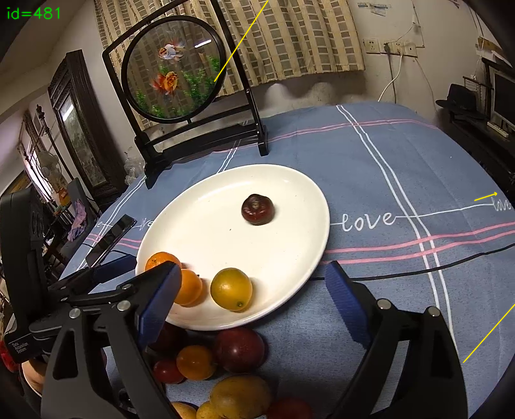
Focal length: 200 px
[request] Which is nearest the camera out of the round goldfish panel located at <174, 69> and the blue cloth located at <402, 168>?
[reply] I'd say the blue cloth.
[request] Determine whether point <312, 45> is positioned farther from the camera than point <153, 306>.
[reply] yes
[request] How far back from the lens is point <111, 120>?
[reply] Roughly 1148 mm from the viewpoint.
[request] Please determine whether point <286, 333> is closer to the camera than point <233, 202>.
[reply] yes
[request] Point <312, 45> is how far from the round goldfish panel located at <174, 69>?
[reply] Roughly 639 mm.
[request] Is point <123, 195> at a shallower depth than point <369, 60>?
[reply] yes
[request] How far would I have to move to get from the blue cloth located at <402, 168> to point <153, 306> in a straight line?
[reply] About 330 mm, straight-line.
